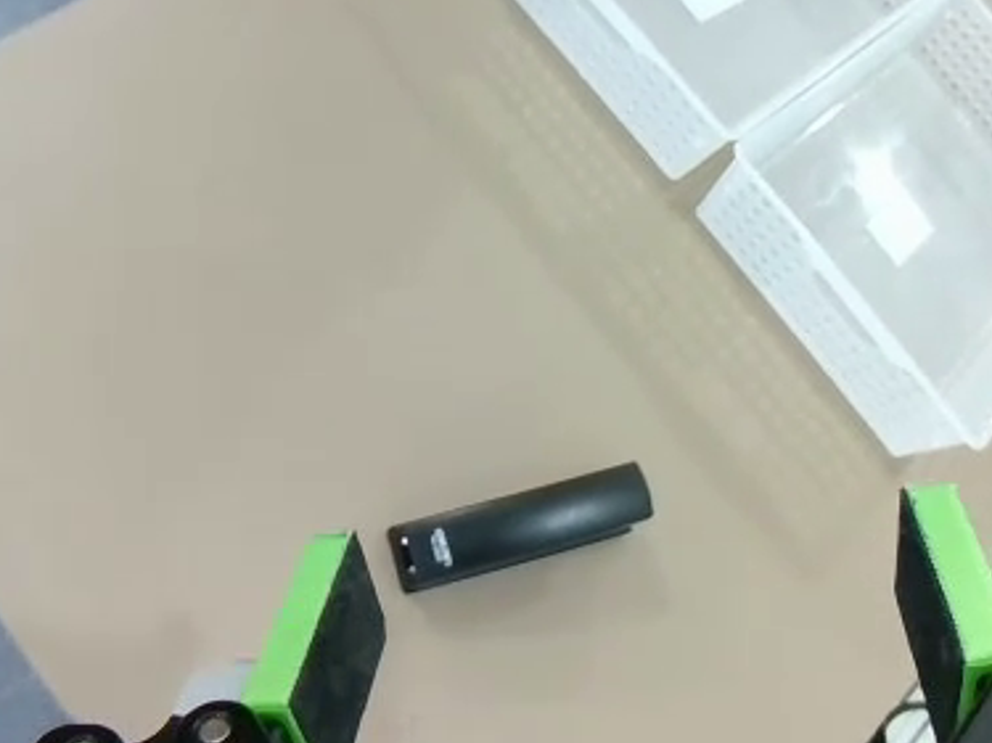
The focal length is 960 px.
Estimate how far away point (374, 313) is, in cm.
47.9
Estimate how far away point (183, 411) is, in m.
0.429
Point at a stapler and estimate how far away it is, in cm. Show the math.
Location: (517, 527)
Edges: (394, 562), (649, 493)
Apparent size = sqrt((649 - 394)^2 + (562 - 493)^2) = 264 px
True size: about 12.1 cm
Depth = focal length * true size / apparent size = 960 * 12.1 / 264 = 44.0 cm
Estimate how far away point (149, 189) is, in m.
0.465
